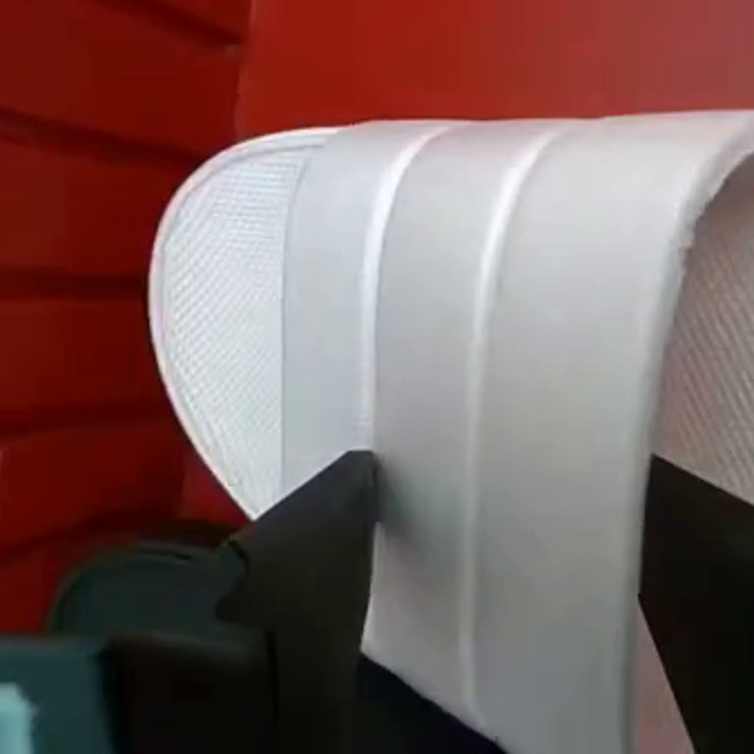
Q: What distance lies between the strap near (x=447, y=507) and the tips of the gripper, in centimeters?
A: 0.8
